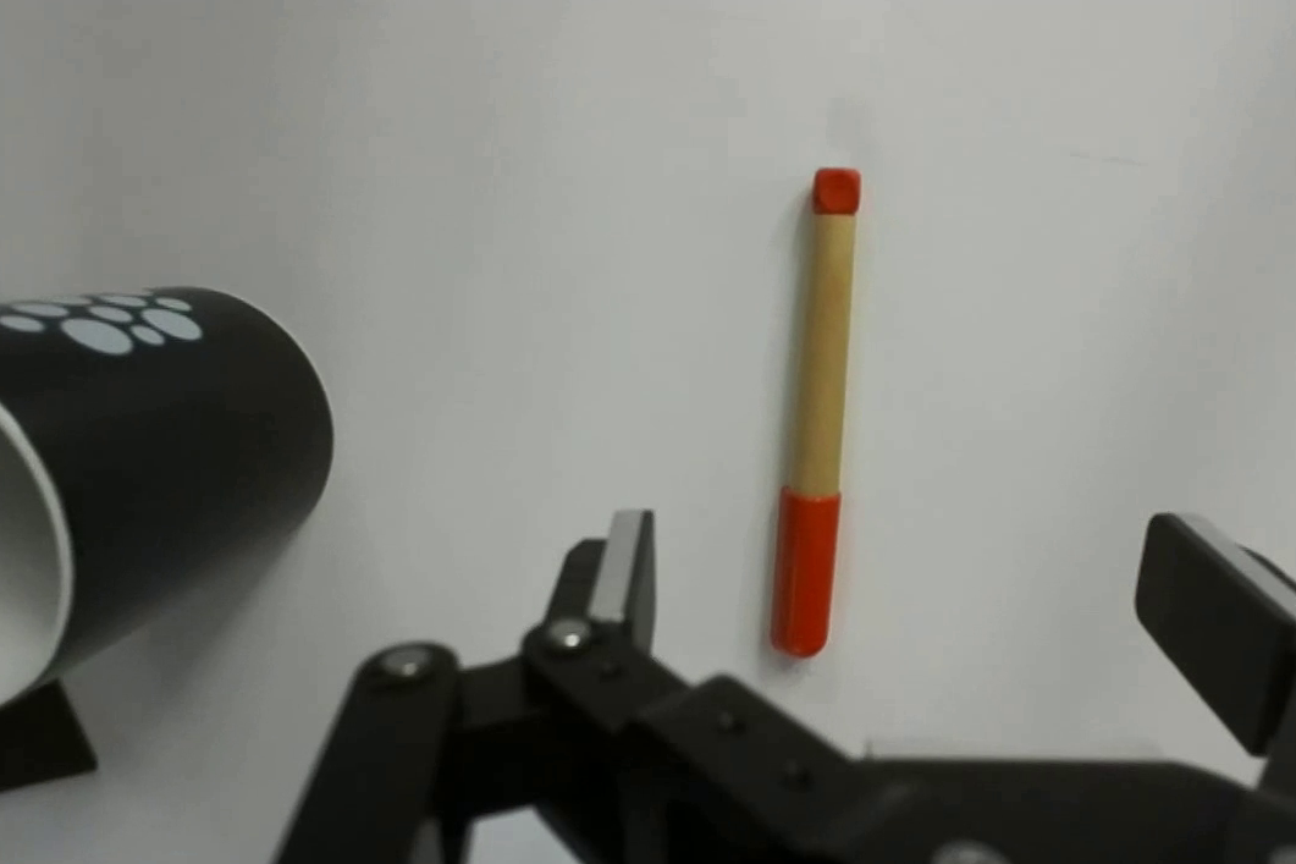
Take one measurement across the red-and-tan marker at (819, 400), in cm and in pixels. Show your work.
Physical size ≈ 13.8 cm
Endpoints: (795, 656), (841, 168)
Size in pixels = √((841 − 795)² + (656 − 168)²) = 490 px
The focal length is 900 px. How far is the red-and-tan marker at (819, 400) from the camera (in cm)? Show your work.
Depth = focal length × physical size / size in pixels = 900 × 13.8 / 490 = 25.3 cm
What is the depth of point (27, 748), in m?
0.311
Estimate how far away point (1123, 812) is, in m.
0.089
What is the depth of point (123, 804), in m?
0.317
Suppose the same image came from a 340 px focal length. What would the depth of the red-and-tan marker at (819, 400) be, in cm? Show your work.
Depth = focal length × physical size / size in pixels = 340 × 13.8 / 490 = 9.6 cm
